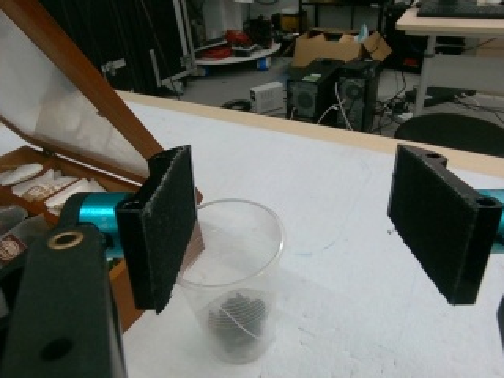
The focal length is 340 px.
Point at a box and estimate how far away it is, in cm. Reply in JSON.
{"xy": [329, 43], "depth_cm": 240.7}
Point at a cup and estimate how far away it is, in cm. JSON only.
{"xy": [237, 243], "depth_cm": 23.3}
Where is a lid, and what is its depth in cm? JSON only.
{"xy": [63, 114], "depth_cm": 25.9}
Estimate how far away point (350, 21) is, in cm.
304.3
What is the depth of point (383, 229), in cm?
32.1
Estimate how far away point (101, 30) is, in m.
1.915
